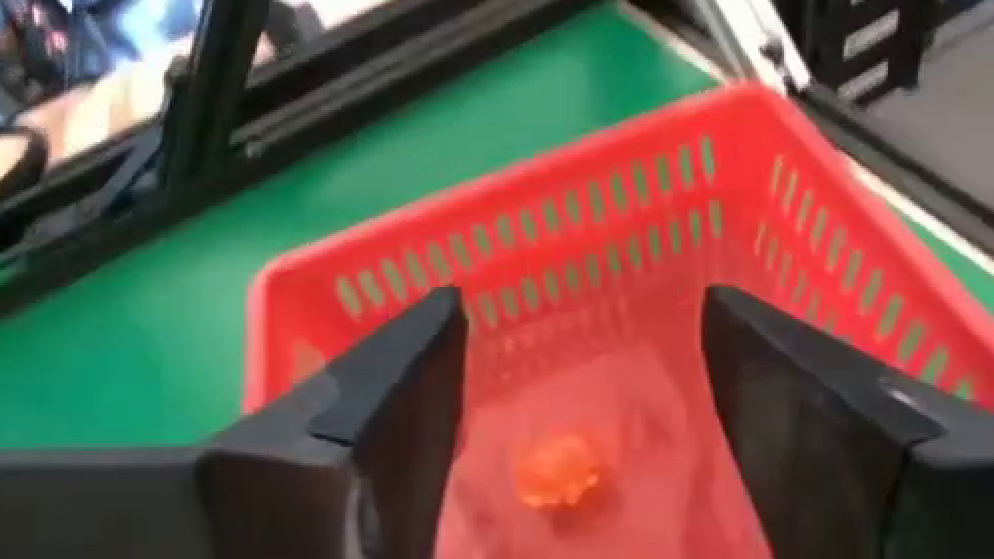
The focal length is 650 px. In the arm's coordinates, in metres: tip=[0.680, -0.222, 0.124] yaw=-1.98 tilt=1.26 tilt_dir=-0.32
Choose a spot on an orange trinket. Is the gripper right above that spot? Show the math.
Orange trinket: at (558, 473)
Where the gripper would land: (651, 523)
Gap right in the image ~ -0.020 m
Gap up in the image ~ 0.011 m
Image right, in the arm's axes = (cos(yaw), sin(yaw)) = (cos(-1.98), sin(-1.98)) = (-0.398, -0.917)
Image up, in the arm's axes = (-sin(yaw), cos(yaw)) = (0.917, -0.398)
Move = gap right * image right + gap up * image up = -0.020 * (-0.398, -0.917) + 0.011 * (0.917, -0.398) = (0.018, 0.014) m
Target = tip + move = (0.680, -0.222) + (0.018, 0.014) = (0.698, -0.208) m
Length of the move = sqrt(0.018**2 + 0.014**2) = 0.023 m
Lined up (within 0.02 m)? 0.023 >= 0.02, so no
